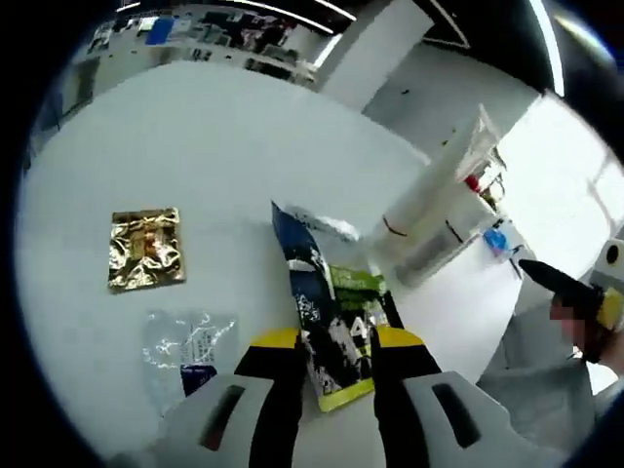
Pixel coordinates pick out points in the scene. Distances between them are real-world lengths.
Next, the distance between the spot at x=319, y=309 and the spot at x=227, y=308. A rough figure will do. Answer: 6 centimetres
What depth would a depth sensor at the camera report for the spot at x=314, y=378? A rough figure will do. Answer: 10 centimetres
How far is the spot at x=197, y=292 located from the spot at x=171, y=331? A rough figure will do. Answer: 3 centimetres
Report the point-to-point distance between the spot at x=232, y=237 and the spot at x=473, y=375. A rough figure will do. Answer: 31 centimetres
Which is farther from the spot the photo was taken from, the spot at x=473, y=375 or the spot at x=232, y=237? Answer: the spot at x=473, y=375
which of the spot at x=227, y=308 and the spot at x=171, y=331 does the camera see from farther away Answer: the spot at x=227, y=308
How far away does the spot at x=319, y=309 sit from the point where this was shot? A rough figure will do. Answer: 12 centimetres
